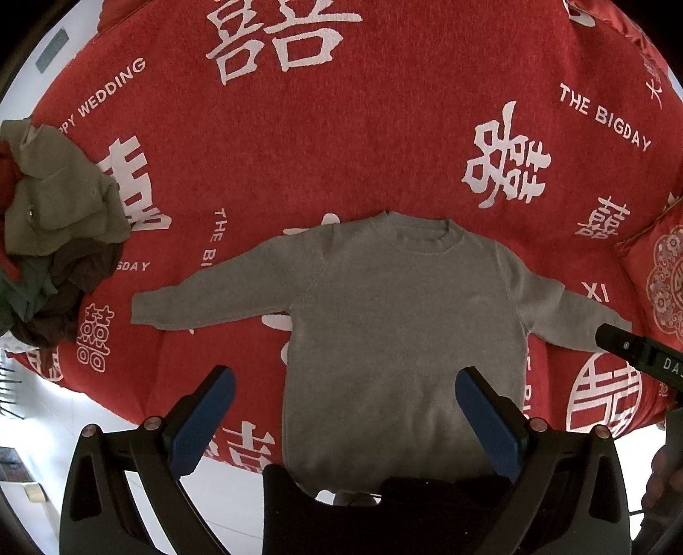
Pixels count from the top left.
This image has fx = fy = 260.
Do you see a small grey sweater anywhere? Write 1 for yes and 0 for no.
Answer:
1
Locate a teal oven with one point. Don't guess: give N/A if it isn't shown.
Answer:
N/A
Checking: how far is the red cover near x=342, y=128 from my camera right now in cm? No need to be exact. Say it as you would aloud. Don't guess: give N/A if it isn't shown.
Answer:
thirty-seven centimetres
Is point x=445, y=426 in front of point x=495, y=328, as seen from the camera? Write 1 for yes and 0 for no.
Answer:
1
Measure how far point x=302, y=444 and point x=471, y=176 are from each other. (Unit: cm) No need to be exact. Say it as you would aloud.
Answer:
fifty-four centimetres
